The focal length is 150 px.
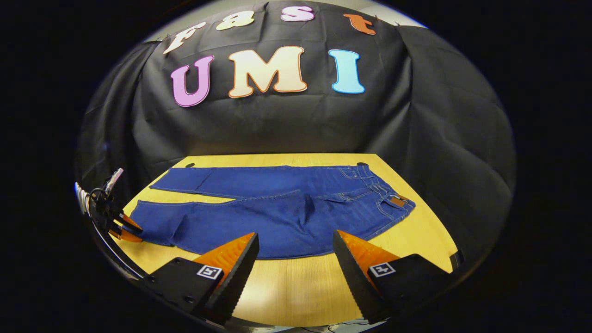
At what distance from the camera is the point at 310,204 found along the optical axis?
1.186ft

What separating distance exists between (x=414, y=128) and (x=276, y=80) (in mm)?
889

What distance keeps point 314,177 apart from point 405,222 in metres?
0.330

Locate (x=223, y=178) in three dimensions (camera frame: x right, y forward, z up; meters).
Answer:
(-0.261, 0.500, -0.032)

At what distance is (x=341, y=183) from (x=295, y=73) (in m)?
0.616

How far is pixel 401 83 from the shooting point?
0.584 m

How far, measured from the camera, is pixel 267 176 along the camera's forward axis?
50.7cm

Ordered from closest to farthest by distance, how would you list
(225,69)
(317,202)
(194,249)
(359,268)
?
(359,268) → (194,249) → (317,202) → (225,69)

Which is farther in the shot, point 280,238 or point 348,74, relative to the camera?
point 348,74

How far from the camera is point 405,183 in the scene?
1.469 feet

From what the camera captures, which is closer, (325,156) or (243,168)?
(243,168)

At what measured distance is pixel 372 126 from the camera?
74.0 cm

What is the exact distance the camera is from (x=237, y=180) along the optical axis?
48.9 cm

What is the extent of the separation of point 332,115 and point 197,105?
2.344 feet

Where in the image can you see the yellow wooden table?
(300, 286)

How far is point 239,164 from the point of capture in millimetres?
633

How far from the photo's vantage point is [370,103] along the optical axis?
674 mm

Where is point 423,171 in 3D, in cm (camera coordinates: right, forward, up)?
(83.4, 70.5, -0.6)
